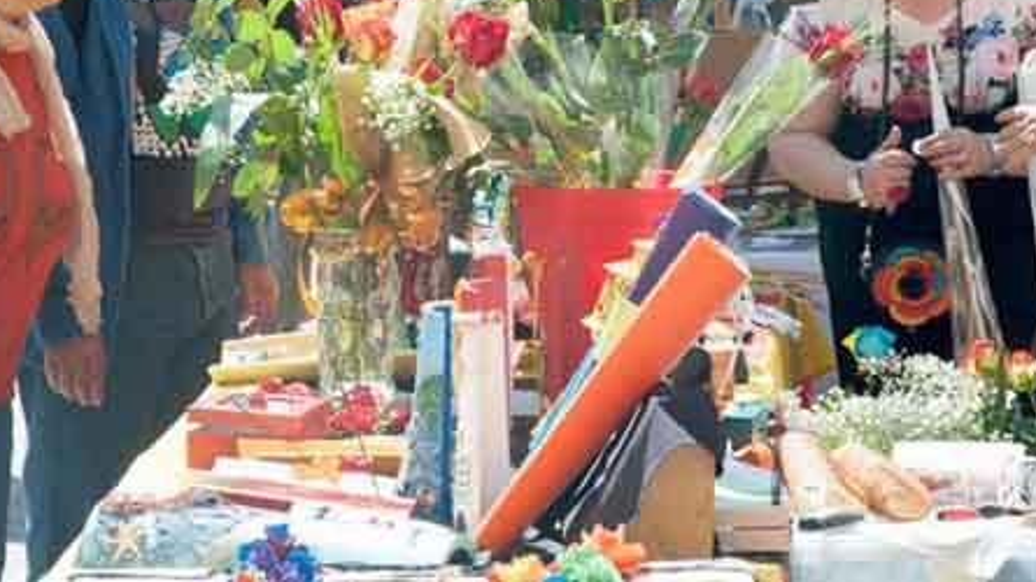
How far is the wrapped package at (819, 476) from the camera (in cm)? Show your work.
Opposite edges: (806, 431), (806, 520)
Physical size ≈ 11.7 cm
Size in pixels = 520 − 431 = 89 px
Focal length ≈ 3130 px
Depth = focal length × physical size / size in pixels = 3130 × 11.7 / 89 = 411.5 cm
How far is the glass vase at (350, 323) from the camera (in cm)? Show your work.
Opposite edges: (350, 236), (358, 384)
Physical size ≈ 20.9 cm
Size in pixels = √((358 − 350)² + (384 − 236)²) = 148 px
Depth = focal length × physical size / size in pixels = 3130 × 20.9 / 148 = 442.0 cm
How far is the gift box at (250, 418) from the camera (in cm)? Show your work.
Opposite edges: (188, 411), (328, 422)
Physical size ≈ 19.3 cm
Size in pixels = √((328 − 188)² + (422 − 411)²) = 140 px
Depth = focal length × physical size / size in pixels = 3130 × 19.3 / 140 = 431.5 cm
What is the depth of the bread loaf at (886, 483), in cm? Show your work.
Opposite edges: (829, 451), (928, 514)
Physical size ≈ 15.8 cm
Size in pixels = √((928 − 829)² + (514 − 451)²) = 117 px
Depth = focal length × physical size / size in pixels = 3130 × 15.8 / 117 = 422.7 cm
